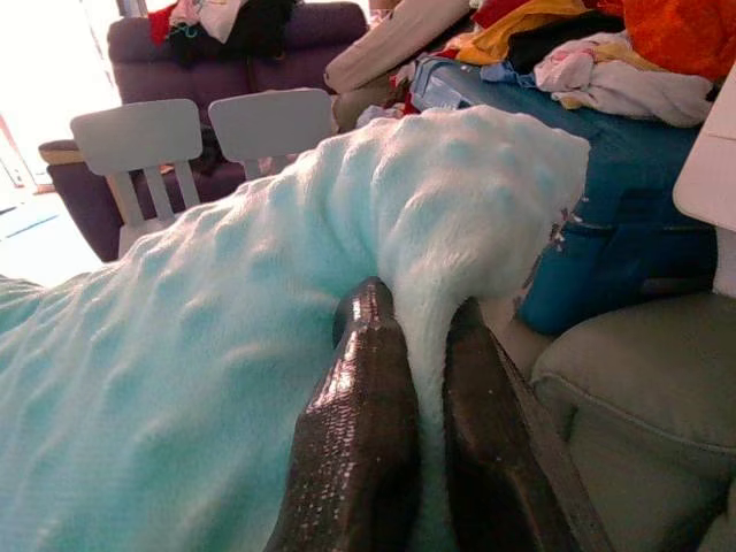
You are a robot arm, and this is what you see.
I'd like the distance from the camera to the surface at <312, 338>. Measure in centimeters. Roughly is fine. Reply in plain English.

The surface at <312, 338> lies at roughly 10 centimeters from the camera.

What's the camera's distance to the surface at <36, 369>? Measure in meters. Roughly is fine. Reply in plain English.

From the lens, the surface at <36, 369> is about 0.12 meters away.

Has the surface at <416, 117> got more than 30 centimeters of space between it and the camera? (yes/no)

No

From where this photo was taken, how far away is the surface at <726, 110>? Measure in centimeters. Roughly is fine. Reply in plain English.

The range from the camera to the surface at <726, 110> is 50 centimeters.

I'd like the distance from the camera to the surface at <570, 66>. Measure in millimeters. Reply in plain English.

The surface at <570, 66> has a depth from the camera of 681 millimeters.

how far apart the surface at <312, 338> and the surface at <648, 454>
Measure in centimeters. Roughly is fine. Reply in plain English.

The direct distance between the surface at <312, 338> and the surface at <648, 454> works out to 55 centimeters.

